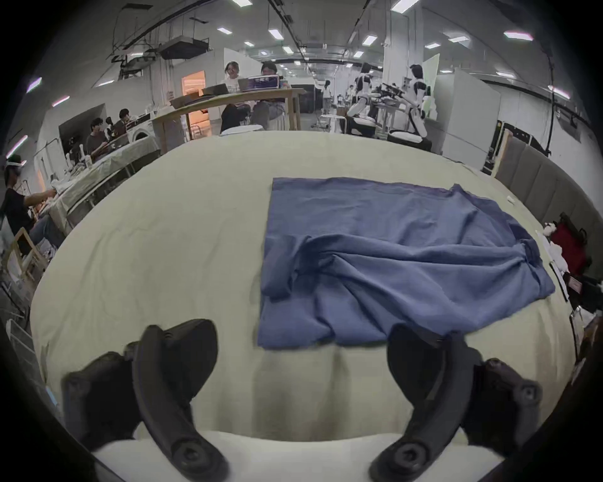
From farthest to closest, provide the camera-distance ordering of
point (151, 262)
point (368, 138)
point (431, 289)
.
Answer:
point (368, 138) > point (151, 262) > point (431, 289)

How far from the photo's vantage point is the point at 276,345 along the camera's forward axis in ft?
0.421

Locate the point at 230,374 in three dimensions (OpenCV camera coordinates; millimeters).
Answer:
(-57, 107, 109)

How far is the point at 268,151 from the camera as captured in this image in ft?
1.634

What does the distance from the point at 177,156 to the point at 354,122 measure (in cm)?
317.7

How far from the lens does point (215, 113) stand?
4.788 meters

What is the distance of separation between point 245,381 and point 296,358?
0.046 m

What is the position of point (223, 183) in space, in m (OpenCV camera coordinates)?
(-0.167, -0.122, 0.341)

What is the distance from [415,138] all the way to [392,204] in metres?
2.772

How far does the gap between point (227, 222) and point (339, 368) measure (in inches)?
9.05

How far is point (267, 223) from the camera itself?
0.243 metres

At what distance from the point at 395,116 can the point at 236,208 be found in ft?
12.054

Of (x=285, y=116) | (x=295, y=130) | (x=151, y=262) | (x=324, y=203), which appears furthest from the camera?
(x=285, y=116)

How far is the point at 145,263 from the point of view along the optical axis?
0.607 feet

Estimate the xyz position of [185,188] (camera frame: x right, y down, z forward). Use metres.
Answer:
(-0.264, -0.119, 0.337)

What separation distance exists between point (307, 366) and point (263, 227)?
0.576 feet

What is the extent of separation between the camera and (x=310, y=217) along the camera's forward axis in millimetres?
250

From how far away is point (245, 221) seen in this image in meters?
0.247

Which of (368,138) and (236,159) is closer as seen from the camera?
(236,159)

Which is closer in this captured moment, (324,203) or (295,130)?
(324,203)

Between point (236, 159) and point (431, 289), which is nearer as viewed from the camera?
point (431, 289)

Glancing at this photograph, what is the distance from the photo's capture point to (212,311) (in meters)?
0.149

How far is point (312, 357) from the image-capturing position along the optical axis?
0.124 metres
